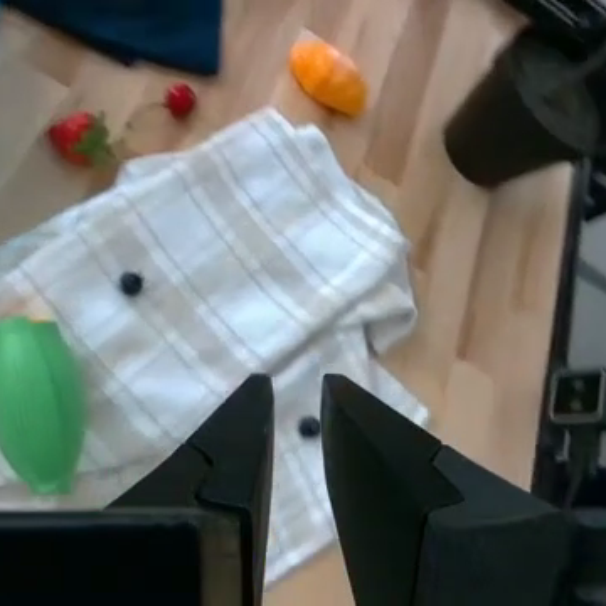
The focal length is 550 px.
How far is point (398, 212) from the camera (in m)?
0.459
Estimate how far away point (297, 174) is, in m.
0.406
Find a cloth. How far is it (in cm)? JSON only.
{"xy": [160, 32], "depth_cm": 41.0}
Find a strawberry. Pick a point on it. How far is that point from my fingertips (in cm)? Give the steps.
Where the fingertips would meet: at (306, 403), depth ≈ 11.0 cm
Strawberry: at (78, 135), depth ≈ 34.6 cm
Ahead = object depth - fingertip depth = 34.6 - 11.0 = 23.6 cm
Right of the fingertips ≈ -12.3 cm
Down from the fingertips ≈ -12.9 cm
Distance = sqrt(ahead^2 + right^2 + down^2) = sqrt(23.6^2 + (-12.3)^2 + (-12.9)^2) = 29.6 cm
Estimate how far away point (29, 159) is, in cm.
35.4
